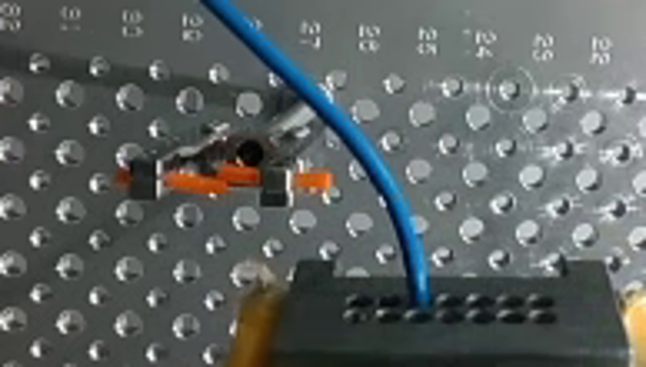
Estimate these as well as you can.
<question>Give me the range from the camera to the grey connector near (451, 335). I need it in millimetres. Just the number.</question>
<answer>117</answer>
<question>Depth check: is point (521, 358) in front of point (604, 88) from the camera's point of view? (Y/N)</question>
<answer>Y</answer>
<question>Would point (481, 345) be farther from the viewpoint than point (238, 298)? (Y/N)</question>
<answer>N</answer>
<question>Please report the distance between the lens and point (188, 345). I need it in millimetres. Just the number.</question>
<answer>364</answer>
<question>Find the depth of point (334, 205). I need it in millimetres. Just the number.</question>
<answer>352</answer>
<question>Tell me the distance from the viewpoint to point (181, 71). I need it in millimetres. Just the number.</question>
<answer>349</answer>
